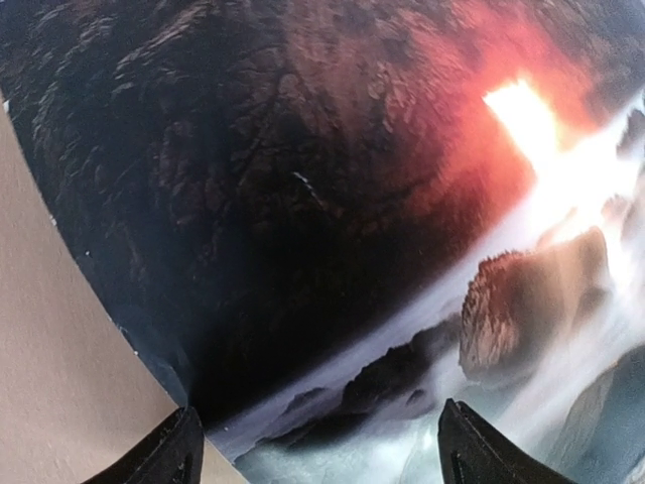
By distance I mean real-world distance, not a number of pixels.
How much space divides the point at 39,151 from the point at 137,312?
65mm

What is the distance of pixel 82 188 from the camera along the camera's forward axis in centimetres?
9.0

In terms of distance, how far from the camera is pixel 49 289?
0.09 m

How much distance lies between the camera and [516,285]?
0.10 m

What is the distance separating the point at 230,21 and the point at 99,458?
159mm

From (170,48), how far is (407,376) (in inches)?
4.97

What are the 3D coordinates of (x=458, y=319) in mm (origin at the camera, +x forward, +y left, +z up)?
(100, -45, -24)

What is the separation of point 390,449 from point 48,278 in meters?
0.13

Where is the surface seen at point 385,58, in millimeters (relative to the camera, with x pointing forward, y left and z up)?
(96, -22, 58)

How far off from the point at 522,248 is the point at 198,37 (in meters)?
0.12

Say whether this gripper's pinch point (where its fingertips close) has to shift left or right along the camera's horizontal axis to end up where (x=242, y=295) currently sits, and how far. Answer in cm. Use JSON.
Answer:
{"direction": "left", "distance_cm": 2.3}

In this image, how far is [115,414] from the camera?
0.307ft

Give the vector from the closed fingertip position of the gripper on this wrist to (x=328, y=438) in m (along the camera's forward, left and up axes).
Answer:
(0.004, -0.002, -0.007)

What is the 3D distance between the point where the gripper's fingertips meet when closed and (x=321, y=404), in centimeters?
0.7

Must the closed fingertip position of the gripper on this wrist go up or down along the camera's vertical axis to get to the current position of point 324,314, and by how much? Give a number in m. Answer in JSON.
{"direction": "up", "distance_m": 0.034}

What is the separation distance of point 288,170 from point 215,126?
2.5cm

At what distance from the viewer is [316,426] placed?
0.314ft

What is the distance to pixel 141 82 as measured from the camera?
0.09m

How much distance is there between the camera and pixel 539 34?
100 millimetres

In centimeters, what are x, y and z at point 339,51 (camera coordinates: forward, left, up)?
(9.5, -0.8, 5.9)

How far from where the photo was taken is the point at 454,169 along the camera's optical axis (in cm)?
9.9

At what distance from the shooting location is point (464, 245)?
0.10 meters
